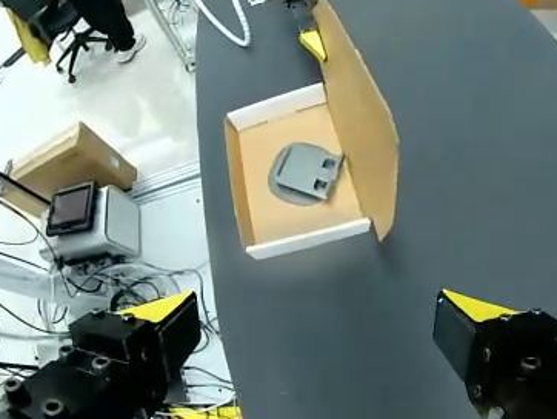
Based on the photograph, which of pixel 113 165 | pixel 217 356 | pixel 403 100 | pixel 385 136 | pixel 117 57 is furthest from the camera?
pixel 117 57

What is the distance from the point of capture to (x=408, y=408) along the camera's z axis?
286 millimetres

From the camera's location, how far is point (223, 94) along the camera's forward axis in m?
0.503

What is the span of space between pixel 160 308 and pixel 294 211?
1.023 feet

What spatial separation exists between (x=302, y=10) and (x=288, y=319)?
0.363 metres

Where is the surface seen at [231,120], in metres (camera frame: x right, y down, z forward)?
(-0.069, -0.124, 0.447)

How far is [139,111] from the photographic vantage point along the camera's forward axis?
5.404ft

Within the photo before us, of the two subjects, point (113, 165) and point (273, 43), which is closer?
point (273, 43)

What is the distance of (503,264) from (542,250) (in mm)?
61

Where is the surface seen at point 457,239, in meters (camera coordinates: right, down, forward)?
(0.208, 0.038, 0.337)

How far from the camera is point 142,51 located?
6.212 ft

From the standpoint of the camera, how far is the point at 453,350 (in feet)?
0.282

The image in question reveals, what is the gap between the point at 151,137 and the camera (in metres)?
1.541

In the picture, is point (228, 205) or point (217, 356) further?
point (217, 356)

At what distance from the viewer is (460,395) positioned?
27.5 cm

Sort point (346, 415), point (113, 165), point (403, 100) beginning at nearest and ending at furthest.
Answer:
point (346, 415) → point (403, 100) → point (113, 165)

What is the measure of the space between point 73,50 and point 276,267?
256.0 cm

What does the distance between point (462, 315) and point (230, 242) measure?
1.130 feet

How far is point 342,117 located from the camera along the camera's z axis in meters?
0.354

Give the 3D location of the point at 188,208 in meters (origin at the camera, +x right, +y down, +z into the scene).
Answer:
(-0.353, 0.000, 1.239)

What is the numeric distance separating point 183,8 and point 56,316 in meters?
1.786

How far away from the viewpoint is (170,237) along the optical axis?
1.206 m

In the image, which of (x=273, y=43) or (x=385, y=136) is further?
(x=273, y=43)
